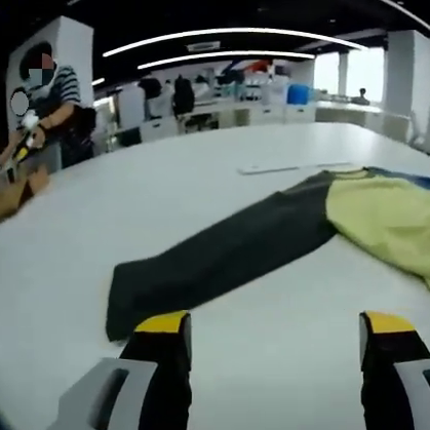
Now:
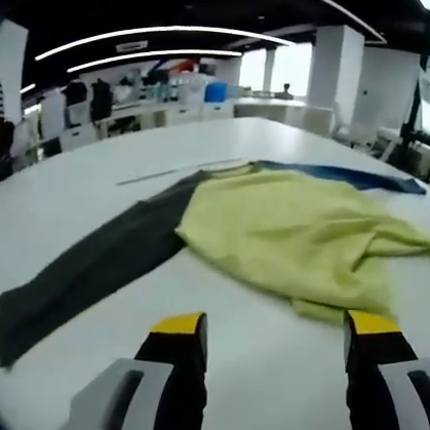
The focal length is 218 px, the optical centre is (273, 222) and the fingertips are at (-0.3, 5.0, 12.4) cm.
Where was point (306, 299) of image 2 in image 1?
out of view
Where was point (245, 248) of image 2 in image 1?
[389, 240]
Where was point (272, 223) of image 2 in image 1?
[401, 221]
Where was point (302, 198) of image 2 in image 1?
[417, 203]
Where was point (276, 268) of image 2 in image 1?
[413, 257]
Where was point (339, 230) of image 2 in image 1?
out of view
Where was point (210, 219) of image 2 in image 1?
[354, 213]
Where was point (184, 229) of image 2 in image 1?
[334, 219]
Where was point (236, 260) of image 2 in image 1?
[386, 248]
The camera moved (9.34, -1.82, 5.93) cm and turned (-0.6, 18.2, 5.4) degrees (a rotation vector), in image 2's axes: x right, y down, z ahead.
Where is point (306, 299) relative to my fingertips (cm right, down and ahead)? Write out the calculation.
In image 1: out of view, so can't triangulate
Depth by eye ~ 17.9 cm
Right of the camera ~ 2.8 cm
Down from the camera ~ 6.6 cm
Offset = (right, down, depth) - fingertips = (2.8, 6.6, 17.9) - (-0.3, 5.0, 12.4) = (3.1, 1.6, 5.5) cm
Is that point where the fingertips would close? no
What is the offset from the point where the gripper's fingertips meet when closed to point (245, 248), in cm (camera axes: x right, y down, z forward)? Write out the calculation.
In image 1: (389, 240)
Lens distortion: too large to triangulate
Depth by eye ~ 23.2 cm
Right of the camera = (x - centre x) * depth / focal length = (245 - 273) * 23.2 / 218 = -3.0 cm
Down from the camera = (y - centre y) * depth / focal length = (248 - 222) * 23.2 / 218 = 2.8 cm
Offset = (right, down, depth) - fingertips = (-3.0, 2.8, 23.2) - (-0.3, 5.0, 12.4) = (-2.7, -2.2, 10.8) cm
Is that point where the fingertips would close? no
